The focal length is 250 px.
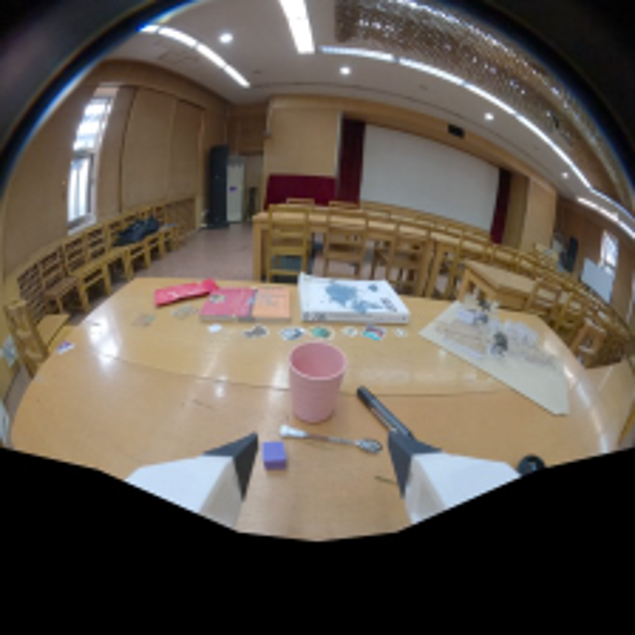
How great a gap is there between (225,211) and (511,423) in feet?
20.201

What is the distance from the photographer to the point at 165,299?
61.9cm

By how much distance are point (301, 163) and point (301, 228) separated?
406.6 cm

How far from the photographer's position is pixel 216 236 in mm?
4460

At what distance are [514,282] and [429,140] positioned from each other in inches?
248.07

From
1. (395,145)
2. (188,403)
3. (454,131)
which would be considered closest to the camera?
(188,403)

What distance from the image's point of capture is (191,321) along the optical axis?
0.558m

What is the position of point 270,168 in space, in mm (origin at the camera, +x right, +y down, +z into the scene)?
(-1131, -3636, 5107)

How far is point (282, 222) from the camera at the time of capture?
2.075 metres

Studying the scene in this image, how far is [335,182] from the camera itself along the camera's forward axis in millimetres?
5282

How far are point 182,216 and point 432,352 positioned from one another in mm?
5402

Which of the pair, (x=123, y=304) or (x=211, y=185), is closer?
(x=123, y=304)

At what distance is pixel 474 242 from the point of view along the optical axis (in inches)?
92.92

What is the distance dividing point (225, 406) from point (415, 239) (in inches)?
90.97

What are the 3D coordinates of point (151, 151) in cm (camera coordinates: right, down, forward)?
(-286.7, -290.2, 271.4)

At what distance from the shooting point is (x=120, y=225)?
8.488 ft

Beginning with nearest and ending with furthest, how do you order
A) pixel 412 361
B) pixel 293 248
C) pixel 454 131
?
pixel 412 361, pixel 293 248, pixel 454 131

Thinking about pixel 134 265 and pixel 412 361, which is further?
pixel 134 265

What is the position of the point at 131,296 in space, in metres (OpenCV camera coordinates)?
(-0.611, -0.076, 0.643)

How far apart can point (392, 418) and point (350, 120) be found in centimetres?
708.4

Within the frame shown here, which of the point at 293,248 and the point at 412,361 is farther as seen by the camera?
the point at 293,248

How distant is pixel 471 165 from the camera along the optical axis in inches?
204.68

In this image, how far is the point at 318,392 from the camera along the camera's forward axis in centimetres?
31.3
